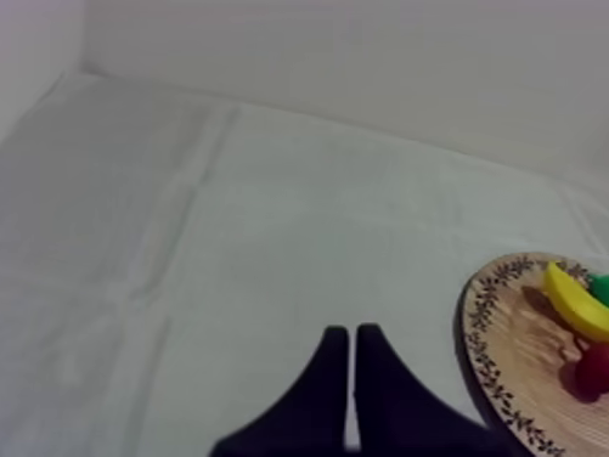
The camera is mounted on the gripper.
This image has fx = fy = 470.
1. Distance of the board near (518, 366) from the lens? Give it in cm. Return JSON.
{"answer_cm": 36.0}
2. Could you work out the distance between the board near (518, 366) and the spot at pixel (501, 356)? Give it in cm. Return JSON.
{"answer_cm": 1.8}
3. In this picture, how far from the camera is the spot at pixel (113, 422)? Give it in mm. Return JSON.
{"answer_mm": 260}
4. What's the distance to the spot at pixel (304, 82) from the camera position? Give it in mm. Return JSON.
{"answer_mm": 659}
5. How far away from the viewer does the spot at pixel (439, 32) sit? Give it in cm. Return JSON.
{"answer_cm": 60.9}
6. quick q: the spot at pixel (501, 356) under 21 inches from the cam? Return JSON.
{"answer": true}
